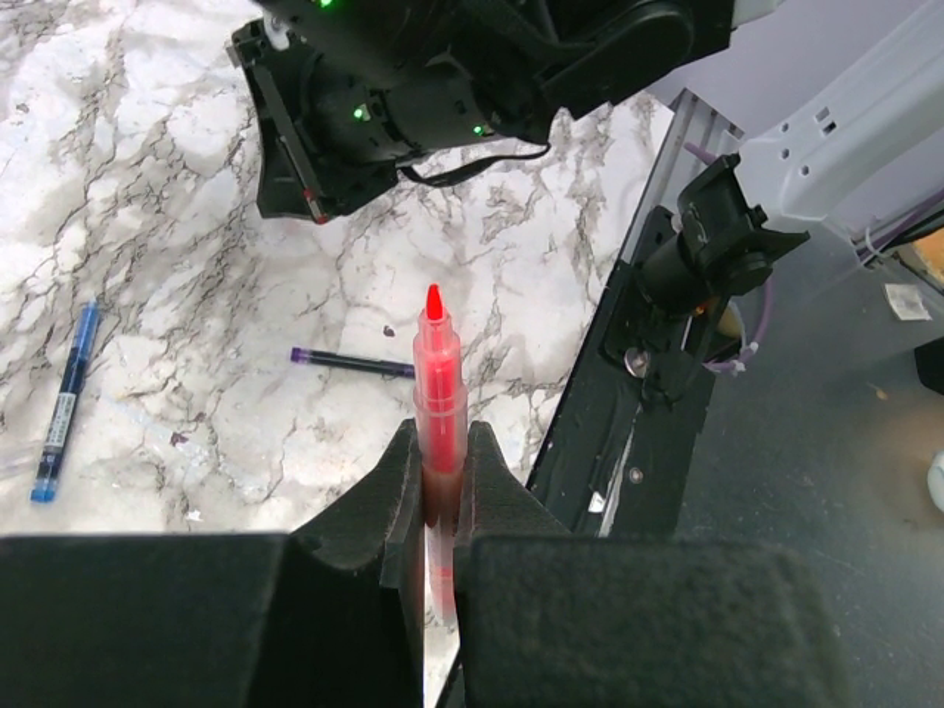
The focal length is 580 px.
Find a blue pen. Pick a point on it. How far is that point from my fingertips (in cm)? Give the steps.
Where the fingertips would meet: pixel (450, 434), depth ≈ 14.9 cm
Blue pen: pixel (53, 450), depth ≈ 30.1 cm
Ahead = object depth − fingertip depth = 30.1 − 14.9 = 15.2 cm
Right of the fingertips ≈ -21.6 cm
Down from the fingertips ≈ 2.8 cm
Total distance = √(ahead² + right² + down²) = √(15.2² + (-21.6)² + 2.8²) = 26.6 cm
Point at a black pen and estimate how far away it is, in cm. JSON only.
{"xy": [300, 354], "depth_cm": 37.9}
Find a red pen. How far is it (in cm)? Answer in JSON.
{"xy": [440, 394], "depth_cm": 9.9}
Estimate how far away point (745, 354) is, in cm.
55.1
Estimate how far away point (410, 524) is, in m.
0.09
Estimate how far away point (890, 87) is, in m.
0.32
